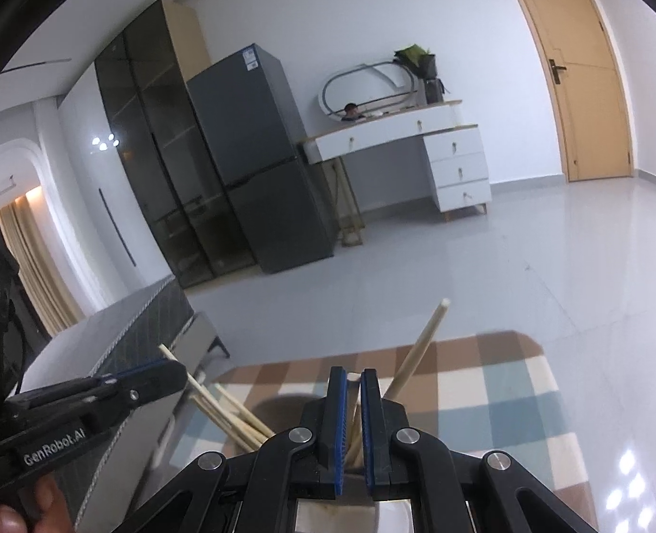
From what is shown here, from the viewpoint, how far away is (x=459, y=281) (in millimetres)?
1124

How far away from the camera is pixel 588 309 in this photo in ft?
2.274

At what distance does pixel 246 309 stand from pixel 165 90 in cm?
157.3

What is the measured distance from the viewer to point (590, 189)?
4.909 feet

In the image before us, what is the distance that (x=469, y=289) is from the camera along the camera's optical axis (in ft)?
3.469

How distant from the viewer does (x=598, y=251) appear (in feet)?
2.987

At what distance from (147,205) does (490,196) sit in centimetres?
236.1

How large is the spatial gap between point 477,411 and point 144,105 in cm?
235.8

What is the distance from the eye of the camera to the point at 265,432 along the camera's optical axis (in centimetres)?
17.7

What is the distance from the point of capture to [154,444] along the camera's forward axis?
27.21 inches

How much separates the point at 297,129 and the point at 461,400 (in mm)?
1823

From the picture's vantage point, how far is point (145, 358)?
2.690ft

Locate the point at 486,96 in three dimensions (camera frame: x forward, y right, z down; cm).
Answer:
(160.9, 106.7, -125.1)

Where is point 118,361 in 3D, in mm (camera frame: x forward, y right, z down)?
(707, -661, 267)

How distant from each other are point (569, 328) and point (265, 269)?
1681 millimetres

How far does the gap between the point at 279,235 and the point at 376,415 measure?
173.5 cm

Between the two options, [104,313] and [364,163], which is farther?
[364,163]

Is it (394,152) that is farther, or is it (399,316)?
(394,152)

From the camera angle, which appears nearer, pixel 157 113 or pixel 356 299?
pixel 356 299

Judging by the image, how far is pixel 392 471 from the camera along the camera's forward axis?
63 millimetres

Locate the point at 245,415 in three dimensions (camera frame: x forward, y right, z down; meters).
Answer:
(0.182, -0.060, 0.102)

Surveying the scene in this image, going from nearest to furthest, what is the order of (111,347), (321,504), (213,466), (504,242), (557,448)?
1. (213,466)
2. (321,504)
3. (557,448)
4. (111,347)
5. (504,242)

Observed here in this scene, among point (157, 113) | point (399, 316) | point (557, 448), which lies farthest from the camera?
point (157, 113)
